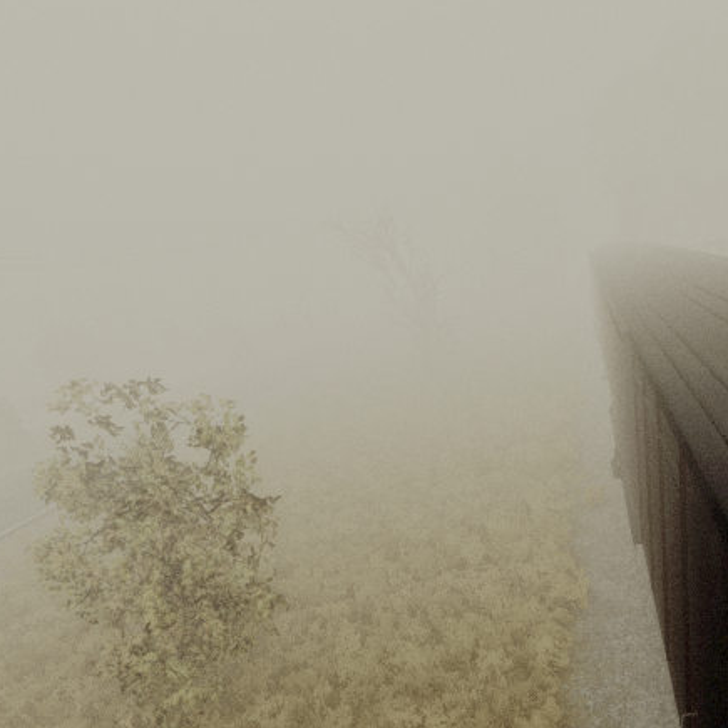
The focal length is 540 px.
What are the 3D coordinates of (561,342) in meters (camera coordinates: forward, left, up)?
(32.78, -12.15, 1.20)

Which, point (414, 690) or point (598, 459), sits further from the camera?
point (598, 459)

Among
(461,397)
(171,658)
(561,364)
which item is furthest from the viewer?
(561,364)

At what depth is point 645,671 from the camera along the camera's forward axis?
7.56m

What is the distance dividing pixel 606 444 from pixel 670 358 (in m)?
11.6

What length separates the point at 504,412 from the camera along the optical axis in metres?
21.0

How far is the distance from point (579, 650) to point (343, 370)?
2860 centimetres

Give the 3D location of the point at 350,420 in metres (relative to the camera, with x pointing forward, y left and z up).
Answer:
(24.39, 0.60, -2.70)

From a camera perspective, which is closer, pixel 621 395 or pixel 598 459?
pixel 621 395

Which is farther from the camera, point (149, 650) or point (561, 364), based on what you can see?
point (561, 364)

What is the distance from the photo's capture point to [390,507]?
1524cm

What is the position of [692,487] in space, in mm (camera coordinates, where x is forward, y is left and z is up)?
(3892, -2469, -943)

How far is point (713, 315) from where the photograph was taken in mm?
6987

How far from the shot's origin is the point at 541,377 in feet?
87.6

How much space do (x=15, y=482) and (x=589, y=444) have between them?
24067mm

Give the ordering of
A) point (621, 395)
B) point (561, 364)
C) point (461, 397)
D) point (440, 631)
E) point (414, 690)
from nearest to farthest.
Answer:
1. point (414, 690)
2. point (440, 631)
3. point (621, 395)
4. point (461, 397)
5. point (561, 364)

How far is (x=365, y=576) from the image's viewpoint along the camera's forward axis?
11578 mm

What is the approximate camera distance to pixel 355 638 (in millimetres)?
9530

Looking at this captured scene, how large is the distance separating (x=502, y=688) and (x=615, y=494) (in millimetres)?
6518

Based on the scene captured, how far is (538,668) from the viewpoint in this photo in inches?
319
